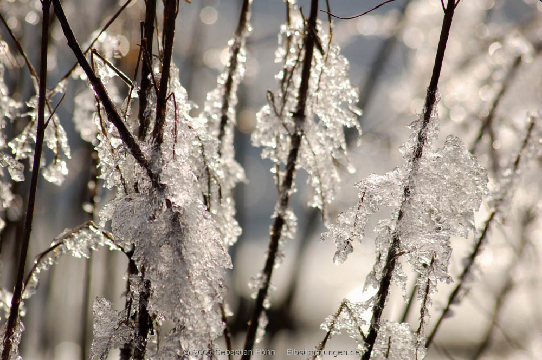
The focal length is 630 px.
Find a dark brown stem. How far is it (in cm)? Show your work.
Position in the image: (479, 242)
Endpoints: (428, 346), (533, 120)
Size in pixels = sqrt((533 - 428)^2 + (346 - 120)^2) = 249 px
Real size ≈ 17.2 cm
Distance from the camera = focal length * real size / size in pixels = 630 * 17.2 / 249 = 43.5 cm
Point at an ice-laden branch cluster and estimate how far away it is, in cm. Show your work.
Position in the image: (171, 209)
Endpoints: (168, 358), (173, 66)
Size in pixels = sqrt((173 - 168)^2 + (358 - 66)^2) = 292 px
Real size ≈ 16.2 cm
Distance from the camera = focal length * real size / size in pixels = 630 * 16.2 / 292 = 35.0 cm
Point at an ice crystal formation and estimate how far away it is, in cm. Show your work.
Position in the image: (415, 214)
Endpoints: (374, 350), (450, 136)
Size in pixels = sqrt((450 - 374)^2 + (350 - 136)^2) = 227 px
Real size ≈ 12.7 cm
Distance from the camera = focal length * real size / size in pixels = 630 * 12.7 / 227 = 35.2 cm
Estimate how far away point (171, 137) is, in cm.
35.5
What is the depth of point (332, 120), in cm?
41.2
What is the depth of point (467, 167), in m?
0.35
